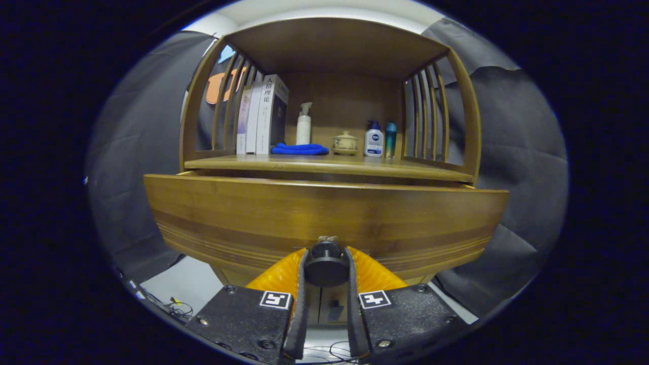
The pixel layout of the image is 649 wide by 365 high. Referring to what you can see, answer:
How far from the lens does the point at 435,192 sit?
0.133 metres

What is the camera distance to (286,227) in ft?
0.453

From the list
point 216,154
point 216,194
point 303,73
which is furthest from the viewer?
point 303,73

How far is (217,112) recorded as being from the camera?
27.1 centimetres

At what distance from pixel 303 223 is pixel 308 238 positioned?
0.72 inches

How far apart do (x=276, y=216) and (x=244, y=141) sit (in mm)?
353

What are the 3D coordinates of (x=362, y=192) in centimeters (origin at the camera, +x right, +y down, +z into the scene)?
(2.8, 0.7, 13.2)

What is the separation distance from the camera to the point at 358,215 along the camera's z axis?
0.136 metres

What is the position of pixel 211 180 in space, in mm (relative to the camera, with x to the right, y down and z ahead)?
(-113, -5, 127)

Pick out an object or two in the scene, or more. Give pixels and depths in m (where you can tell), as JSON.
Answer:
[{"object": "wooden cabinet", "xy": [459, 109]}, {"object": "round knob", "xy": [326, 264], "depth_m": 0.101}, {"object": "tabletop", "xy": [325, 165], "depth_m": 0.211}, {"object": "lid", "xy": [346, 136], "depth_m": 0.471}, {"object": "thin blue bottle", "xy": [391, 135], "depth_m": 0.512}, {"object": "white pump bottle", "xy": [304, 123], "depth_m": 0.477}]

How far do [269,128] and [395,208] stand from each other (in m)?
0.378

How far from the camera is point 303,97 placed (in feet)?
1.615

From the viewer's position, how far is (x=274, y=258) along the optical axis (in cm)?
14.5

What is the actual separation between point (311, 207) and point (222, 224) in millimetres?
98

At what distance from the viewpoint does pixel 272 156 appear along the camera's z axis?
1.013 ft

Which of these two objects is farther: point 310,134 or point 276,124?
point 310,134

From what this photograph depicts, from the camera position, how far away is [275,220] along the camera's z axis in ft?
0.448

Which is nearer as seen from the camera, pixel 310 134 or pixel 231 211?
pixel 231 211
